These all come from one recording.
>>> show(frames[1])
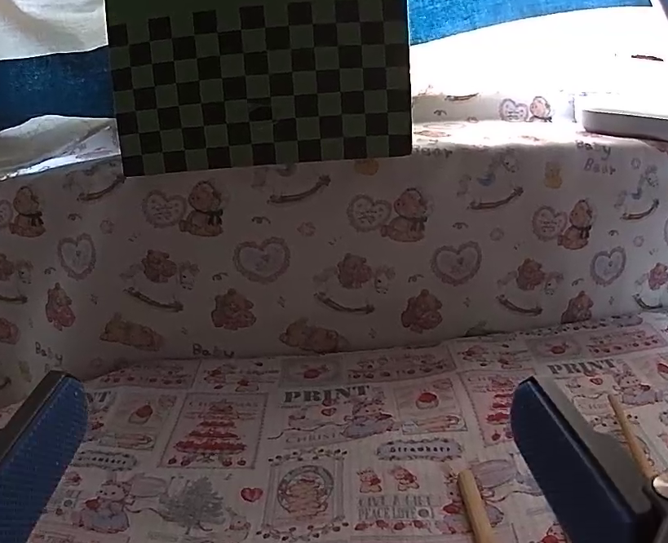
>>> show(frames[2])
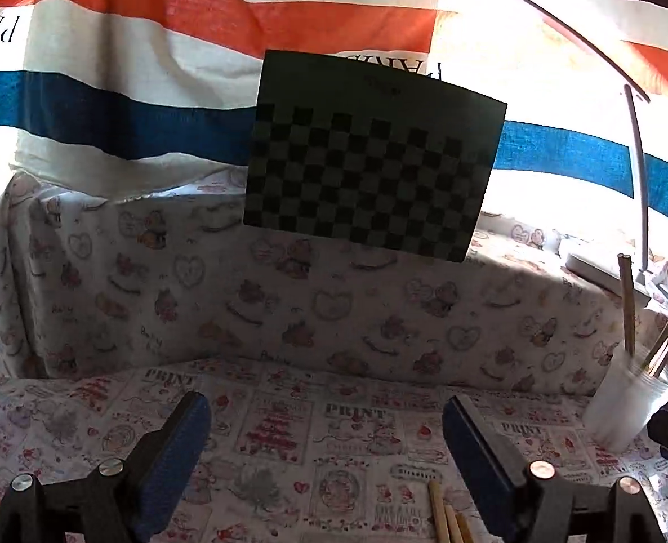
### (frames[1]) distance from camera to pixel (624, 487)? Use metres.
0.064

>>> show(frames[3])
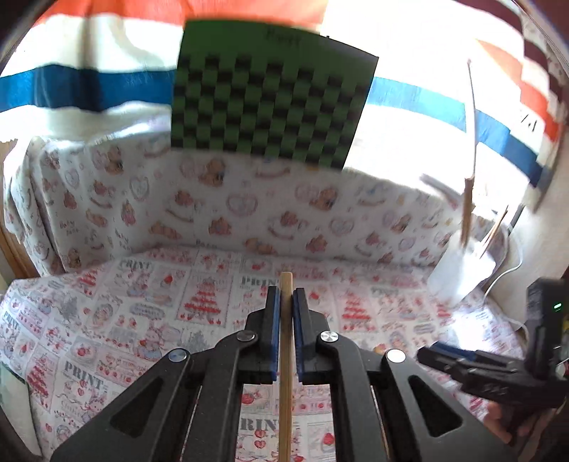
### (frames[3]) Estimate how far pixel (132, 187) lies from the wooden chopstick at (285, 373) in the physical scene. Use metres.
0.255

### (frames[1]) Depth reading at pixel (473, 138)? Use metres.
0.333

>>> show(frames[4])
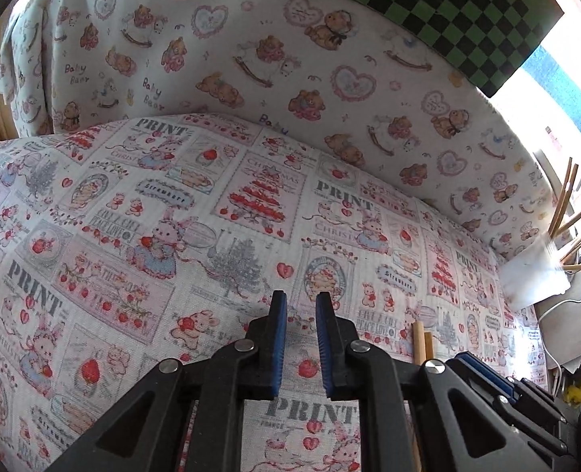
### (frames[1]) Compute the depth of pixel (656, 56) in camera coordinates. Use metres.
0.358

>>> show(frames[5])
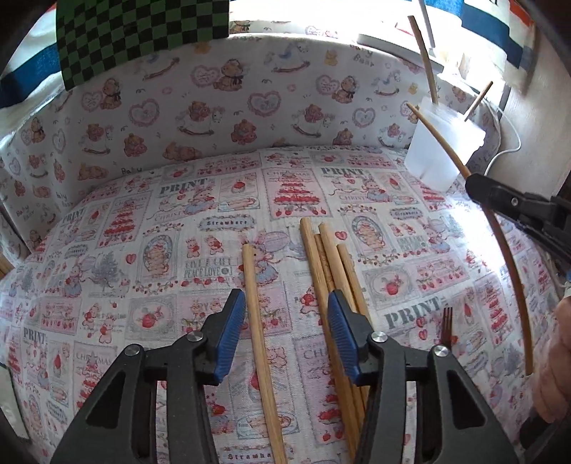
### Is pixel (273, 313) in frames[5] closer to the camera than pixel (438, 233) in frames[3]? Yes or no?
Yes.

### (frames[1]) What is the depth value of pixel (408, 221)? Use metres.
0.324

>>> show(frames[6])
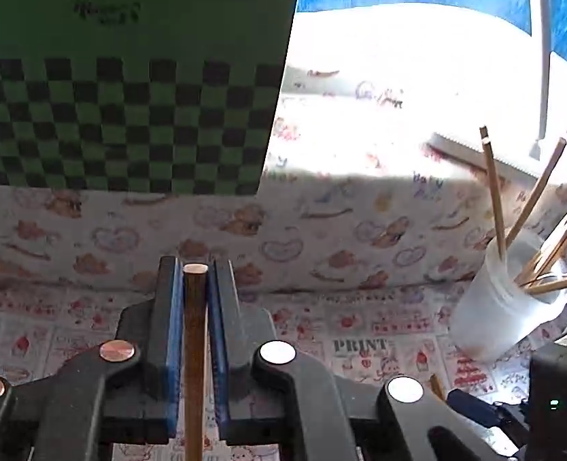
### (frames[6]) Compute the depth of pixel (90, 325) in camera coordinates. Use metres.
0.321

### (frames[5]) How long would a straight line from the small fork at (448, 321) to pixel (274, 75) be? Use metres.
0.276

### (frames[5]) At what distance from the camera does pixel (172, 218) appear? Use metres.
0.175

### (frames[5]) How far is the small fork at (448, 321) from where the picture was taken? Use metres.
0.126

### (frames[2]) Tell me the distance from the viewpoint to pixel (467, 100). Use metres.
0.207

